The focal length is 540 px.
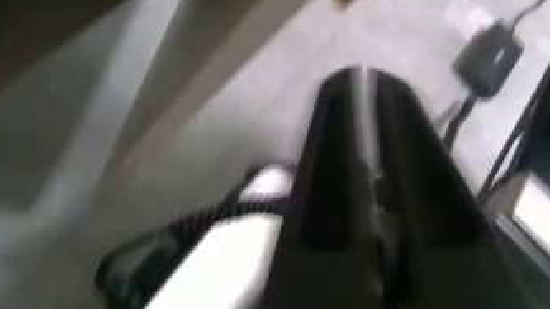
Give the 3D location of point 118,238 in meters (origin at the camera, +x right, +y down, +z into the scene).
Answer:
(-0.200, 0.106, 0.722)

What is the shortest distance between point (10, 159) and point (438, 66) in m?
0.804

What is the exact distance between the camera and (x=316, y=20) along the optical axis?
0.954 m

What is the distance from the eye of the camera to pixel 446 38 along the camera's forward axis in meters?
1.119

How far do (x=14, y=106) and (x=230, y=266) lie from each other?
0.354m

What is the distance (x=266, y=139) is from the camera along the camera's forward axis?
2.774 ft

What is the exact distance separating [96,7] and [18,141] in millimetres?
191

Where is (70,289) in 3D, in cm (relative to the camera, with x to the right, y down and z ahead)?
(-24.6, 16.2, 68.9)

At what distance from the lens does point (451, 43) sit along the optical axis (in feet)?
3.715

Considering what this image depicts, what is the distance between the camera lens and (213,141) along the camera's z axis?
80.1 cm

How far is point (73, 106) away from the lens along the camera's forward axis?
2.350ft

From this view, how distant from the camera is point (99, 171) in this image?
72.0 centimetres

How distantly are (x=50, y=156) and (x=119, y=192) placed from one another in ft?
0.315

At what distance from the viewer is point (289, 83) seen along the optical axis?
894 millimetres

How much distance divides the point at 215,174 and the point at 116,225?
0.150 meters

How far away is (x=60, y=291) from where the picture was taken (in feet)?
2.243

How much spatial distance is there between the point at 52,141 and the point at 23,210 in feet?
0.293

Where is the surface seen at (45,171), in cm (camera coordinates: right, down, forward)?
(-28.0, 1.8, 69.1)
